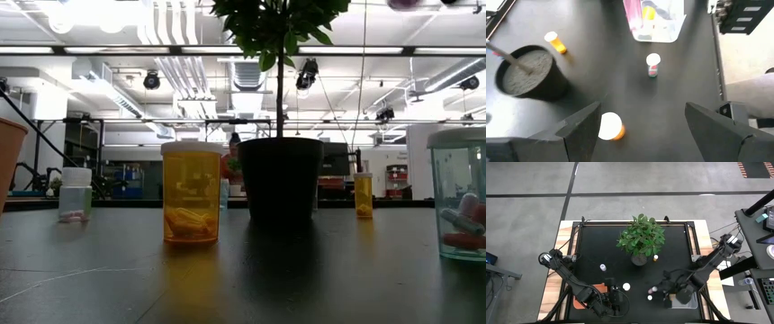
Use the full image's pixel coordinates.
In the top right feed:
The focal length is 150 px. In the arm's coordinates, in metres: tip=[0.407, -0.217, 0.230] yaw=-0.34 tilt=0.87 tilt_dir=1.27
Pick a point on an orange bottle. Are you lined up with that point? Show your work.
Orange bottle: pixel (649, 12)
Where the gripper would land, going straight down: (641, 144)
Offset right in the image ~ 0.032 m
Offset up in the image ~ 0.325 m
Image right, in the arm's axes = (cos(yaw), sin(yaw)) = (cos(-0.34), sin(-0.34)) = (0.943, -0.333)
Image up, in the arm's axes = (-sin(yaw), cos(yaw)) = (0.333, 0.943)
Move = offset right * image right + offset up * image up = 0.032 * (0.943, -0.333) + 0.325 * (0.333, 0.943) = (0.138, 0.296) m
Target = tip + move = (0.407, -0.217) + (0.138, 0.296) = (0.545, 0.079) m
Distance to move = sqrt(0.138**2 + 0.296**2) = 0.327 m
Lined up (within 0.02 m)? 0.327 >= 0.02, so no
